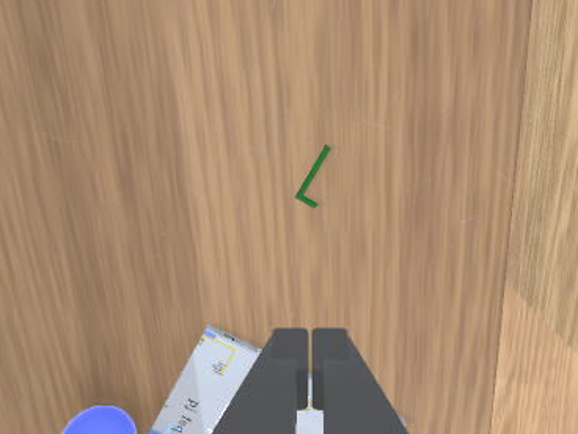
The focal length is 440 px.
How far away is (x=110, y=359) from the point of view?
423mm

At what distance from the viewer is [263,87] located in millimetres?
345

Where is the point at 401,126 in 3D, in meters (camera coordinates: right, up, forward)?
(0.089, 0.071, 0.348)

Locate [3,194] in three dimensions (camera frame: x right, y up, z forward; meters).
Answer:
(-0.240, 0.019, 0.380)

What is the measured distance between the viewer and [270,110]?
1.147 feet

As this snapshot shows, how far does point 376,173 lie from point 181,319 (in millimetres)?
219

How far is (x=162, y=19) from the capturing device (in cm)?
33.4

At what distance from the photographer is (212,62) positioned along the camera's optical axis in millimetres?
341

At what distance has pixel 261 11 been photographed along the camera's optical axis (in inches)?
12.96

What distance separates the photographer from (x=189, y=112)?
1.158ft

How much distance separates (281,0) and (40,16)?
0.596ft

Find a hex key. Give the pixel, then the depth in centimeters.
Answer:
(310,178), 35.9 centimeters

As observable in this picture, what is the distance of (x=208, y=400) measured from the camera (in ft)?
1.379
